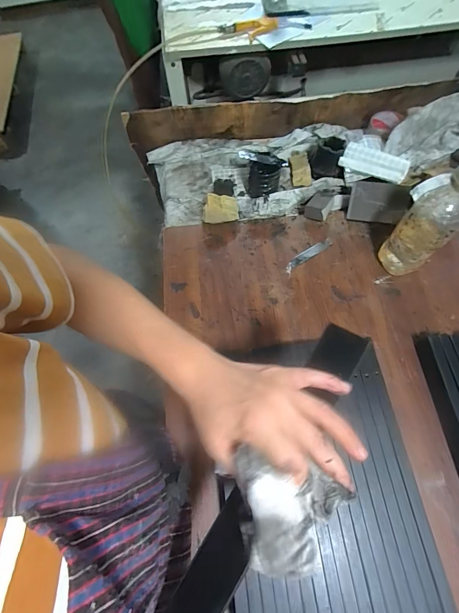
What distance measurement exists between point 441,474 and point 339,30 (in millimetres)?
1070

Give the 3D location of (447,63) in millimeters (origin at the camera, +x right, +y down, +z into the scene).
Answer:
(896, -999, 1292)

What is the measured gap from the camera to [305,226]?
0.619 m

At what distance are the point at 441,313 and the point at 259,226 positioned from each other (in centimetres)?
36.0

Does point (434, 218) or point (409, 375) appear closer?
point (434, 218)

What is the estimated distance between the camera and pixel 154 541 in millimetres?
278

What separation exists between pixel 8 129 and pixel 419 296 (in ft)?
8.076

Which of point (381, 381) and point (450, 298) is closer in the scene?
point (381, 381)

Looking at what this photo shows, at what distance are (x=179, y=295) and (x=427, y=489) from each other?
472 mm

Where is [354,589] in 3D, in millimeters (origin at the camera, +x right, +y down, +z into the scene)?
(144, 328, 364)

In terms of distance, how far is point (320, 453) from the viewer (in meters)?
0.246

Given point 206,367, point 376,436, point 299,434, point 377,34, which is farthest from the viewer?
point 377,34

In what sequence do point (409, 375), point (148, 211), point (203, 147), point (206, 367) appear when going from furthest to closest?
point (148, 211), point (203, 147), point (409, 375), point (206, 367)

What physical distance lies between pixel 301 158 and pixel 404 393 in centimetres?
50.5

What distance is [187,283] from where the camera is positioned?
57.2 cm

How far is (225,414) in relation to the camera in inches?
9.95

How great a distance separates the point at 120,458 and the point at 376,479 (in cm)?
34.4

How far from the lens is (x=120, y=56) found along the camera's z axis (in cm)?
201.8

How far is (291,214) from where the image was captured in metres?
0.652

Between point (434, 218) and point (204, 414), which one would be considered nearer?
point (204, 414)

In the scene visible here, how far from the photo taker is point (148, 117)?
0.646 metres

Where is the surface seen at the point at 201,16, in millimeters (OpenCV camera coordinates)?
(-79, -810, 881)

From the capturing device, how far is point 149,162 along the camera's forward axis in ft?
2.362
